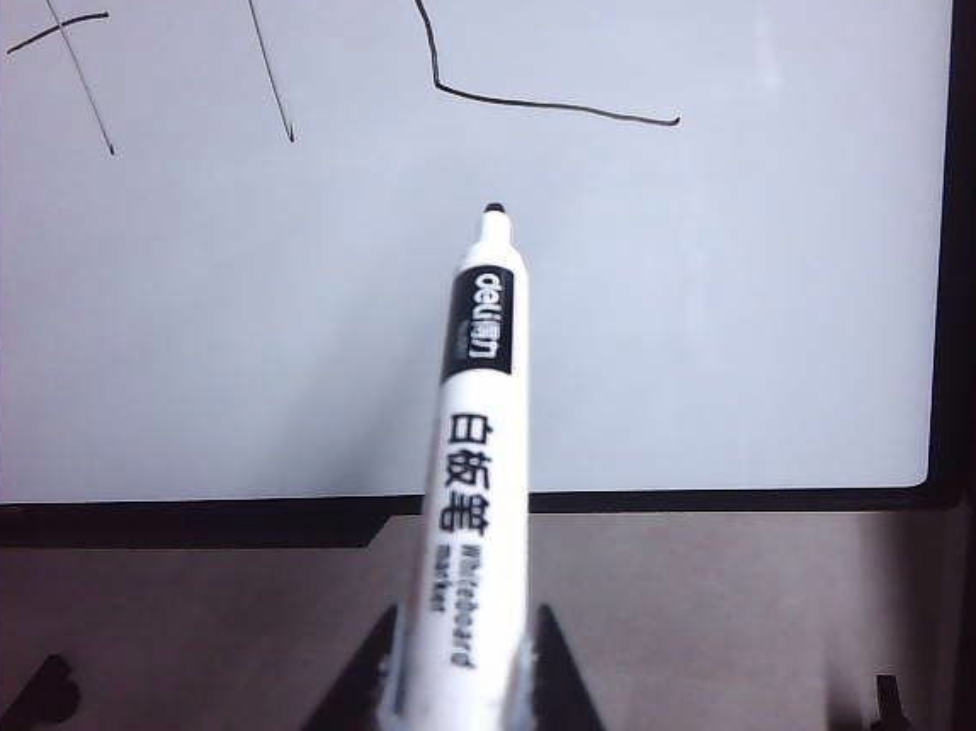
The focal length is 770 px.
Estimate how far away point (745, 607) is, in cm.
114.6
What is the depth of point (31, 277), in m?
0.43
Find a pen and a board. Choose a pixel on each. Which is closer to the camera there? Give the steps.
Pen: at (470, 478), depth ≈ 10.4 cm
Board: at (755, 291), depth ≈ 36.0 cm
Comparison: 10.4 < 36.0
Closer: pen
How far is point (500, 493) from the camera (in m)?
0.10
